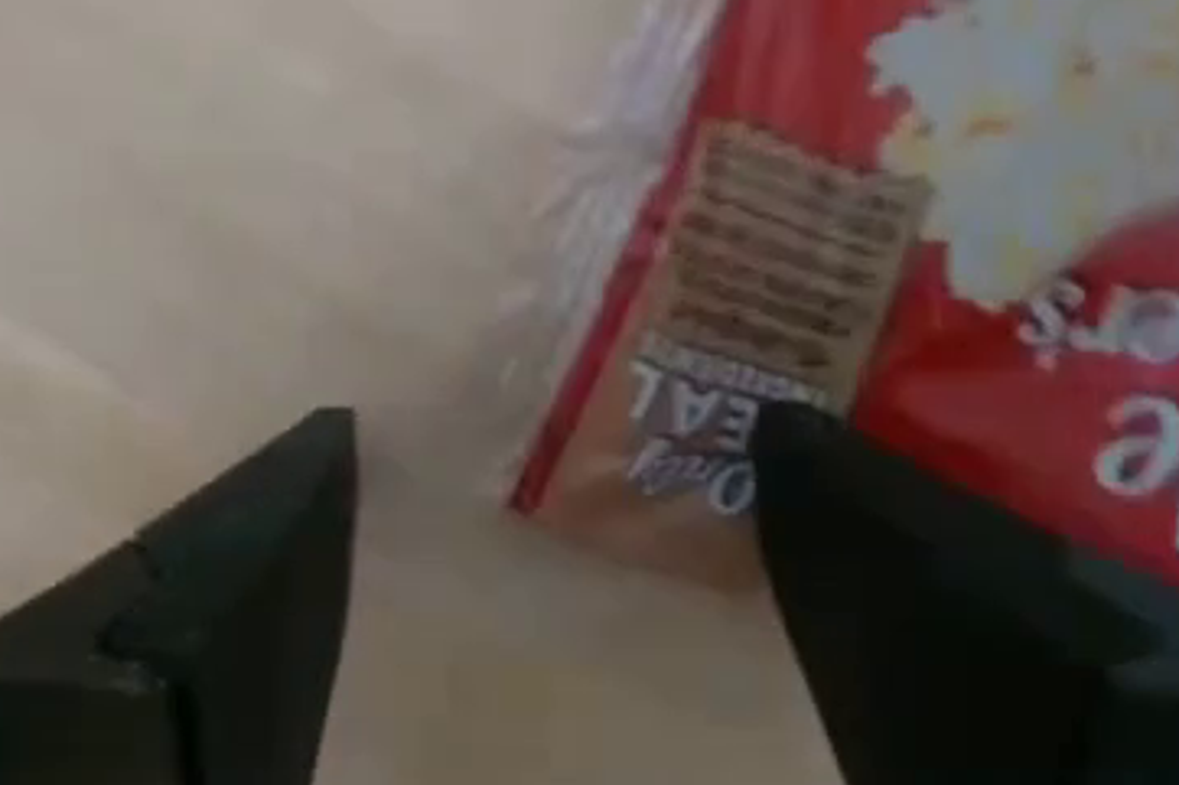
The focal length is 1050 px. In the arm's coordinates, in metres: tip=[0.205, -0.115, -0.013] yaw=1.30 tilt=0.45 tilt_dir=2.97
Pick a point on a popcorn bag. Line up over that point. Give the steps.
Popcorn bag: pixel (1066, 223)
Where the gripper would land: (553, 443)
Offset right in the image: about 0.051 m
Offset up in the image: about 0.022 m
Image right, in the arm's axes = (cos(yaw), sin(yaw)) = (cos(1.30), sin(1.30)) = (0.267, 0.964)
Image up, in the arm's axes = (-sin(yaw), cos(yaw)) = (-0.964, 0.267)
Move = offset right * image right + offset up * image up = 0.051 * (0.267, 0.964) + 0.022 * (-0.964, 0.267) = (-0.008, 0.055) m
New position = tip + move = (0.205, -0.115) + (-0.008, 0.055) = (0.197, -0.060) m
Distance to move = sqrt((-0.008)^2 + 0.055^2) = 0.056 m
Lined up before the move (within 0.02 m)? 0.056 >= 0.02, so no
